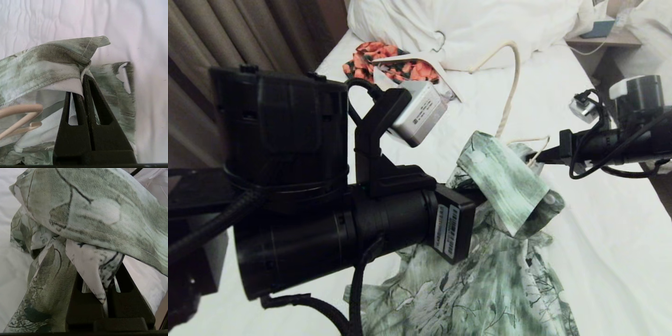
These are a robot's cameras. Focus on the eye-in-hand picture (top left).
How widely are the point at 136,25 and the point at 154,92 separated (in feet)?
0.30

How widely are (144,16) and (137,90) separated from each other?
0.10m

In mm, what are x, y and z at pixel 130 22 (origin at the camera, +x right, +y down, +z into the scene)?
(65, -86, 215)

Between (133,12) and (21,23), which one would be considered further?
(21,23)

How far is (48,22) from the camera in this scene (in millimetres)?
344

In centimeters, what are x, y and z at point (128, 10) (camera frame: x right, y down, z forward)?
(6.2, -10.4, 21.7)

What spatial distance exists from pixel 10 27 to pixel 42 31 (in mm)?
183

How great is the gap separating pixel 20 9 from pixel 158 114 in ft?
1.46

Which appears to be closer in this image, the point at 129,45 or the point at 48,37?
the point at 129,45

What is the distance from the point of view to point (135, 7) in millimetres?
209

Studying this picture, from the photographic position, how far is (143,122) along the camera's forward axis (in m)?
0.20

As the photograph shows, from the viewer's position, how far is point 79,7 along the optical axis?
0.28 metres

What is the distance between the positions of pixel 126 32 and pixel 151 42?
4.0 cm

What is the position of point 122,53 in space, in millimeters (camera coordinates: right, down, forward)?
(56, -45, 225)

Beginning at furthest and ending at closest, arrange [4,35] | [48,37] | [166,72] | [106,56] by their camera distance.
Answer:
[4,35]
[48,37]
[106,56]
[166,72]

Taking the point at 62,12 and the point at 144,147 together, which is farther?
the point at 62,12

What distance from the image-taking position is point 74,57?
0.13 meters

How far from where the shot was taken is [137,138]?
0.678ft

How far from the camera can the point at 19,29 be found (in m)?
0.43

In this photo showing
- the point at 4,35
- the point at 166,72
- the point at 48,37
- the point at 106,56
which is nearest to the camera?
the point at 166,72

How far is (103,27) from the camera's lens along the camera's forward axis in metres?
0.25

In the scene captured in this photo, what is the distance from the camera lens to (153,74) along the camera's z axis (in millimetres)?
196

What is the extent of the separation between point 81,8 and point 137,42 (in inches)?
5.15
